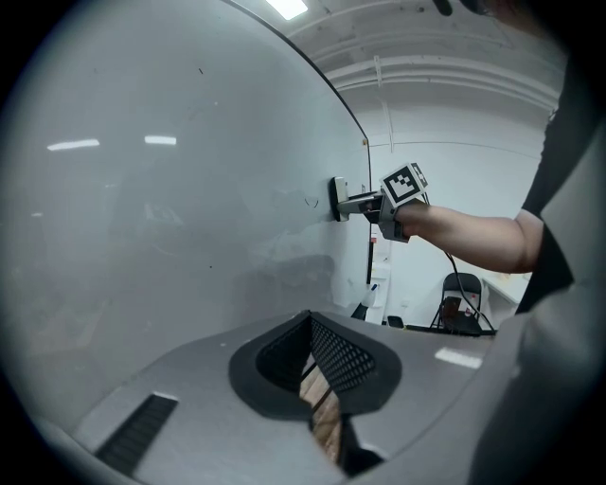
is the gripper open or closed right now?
it's hard to say for sure, since the jaws at the bottom of the view don't clearly show whether they're apart or together.
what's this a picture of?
a fisheye view of someone's arm using a hand-held device with a black and white square marker to press an eraser against a whiteboard.
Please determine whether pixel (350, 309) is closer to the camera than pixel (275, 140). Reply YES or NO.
NO
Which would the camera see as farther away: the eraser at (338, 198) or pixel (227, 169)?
The eraser at (338, 198)
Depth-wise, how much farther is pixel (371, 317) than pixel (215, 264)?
Around 1.211 m
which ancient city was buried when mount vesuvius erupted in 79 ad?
pompeii was buried by that eruption, along with nearby herculaneum.
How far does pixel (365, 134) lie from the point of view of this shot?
Around 1.445 m
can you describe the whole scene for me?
a big whiteboard with a few small dark marks fills the left side, and a person's arm reaches in from the right with a marker-tagged device holding an eraser to it. behind them is a white-walled room with pipes near the ceiling and a dark folding chair. a grey surface with a black mesh-like piece takes up the bottom of the view.
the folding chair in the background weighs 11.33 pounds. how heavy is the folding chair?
11.33 pounds
